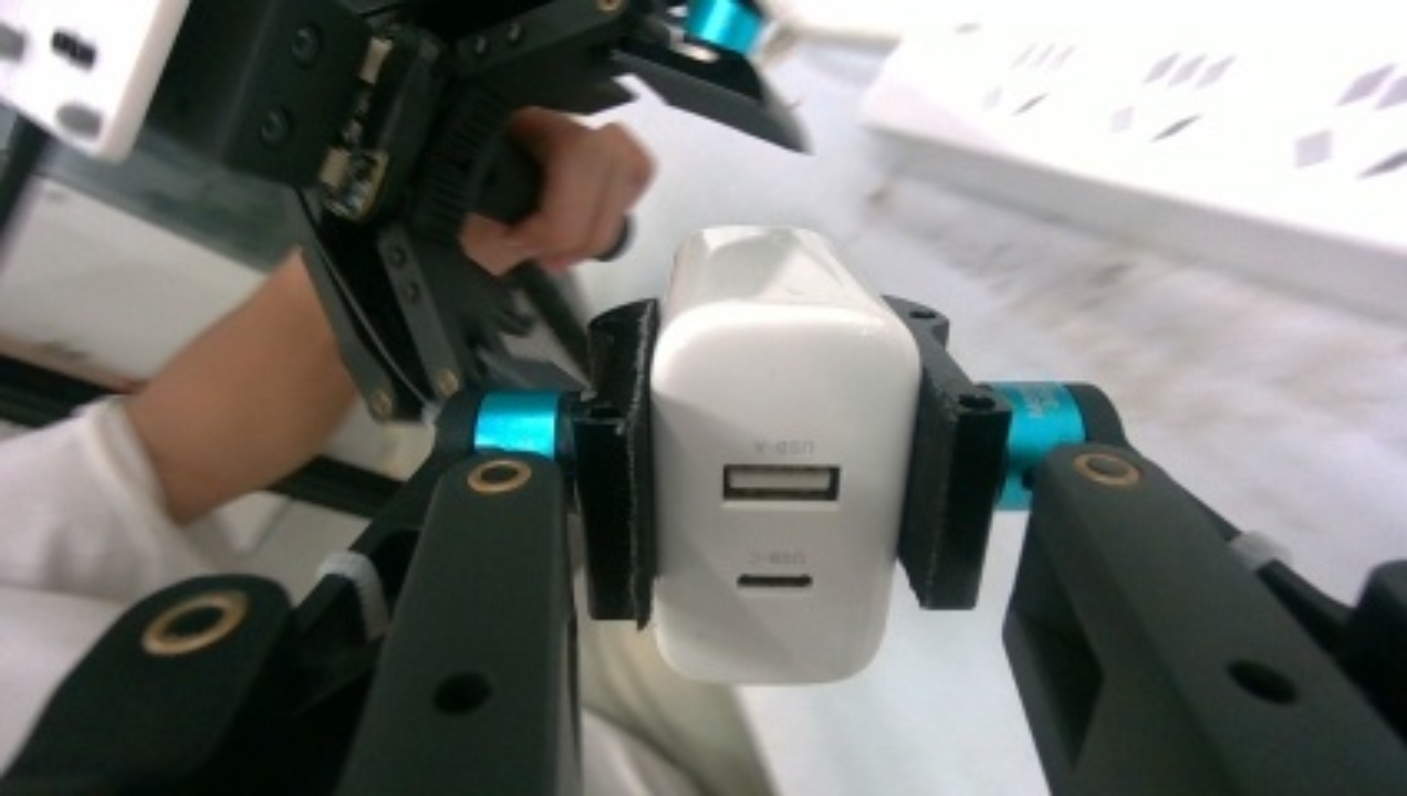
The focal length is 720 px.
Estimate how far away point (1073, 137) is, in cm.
18.2
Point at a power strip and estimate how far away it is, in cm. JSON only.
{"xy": [54, 74], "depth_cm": 14.4}
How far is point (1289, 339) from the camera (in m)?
0.157
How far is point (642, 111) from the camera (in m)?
0.459
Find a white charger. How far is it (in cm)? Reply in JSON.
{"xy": [784, 373], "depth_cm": 8.6}
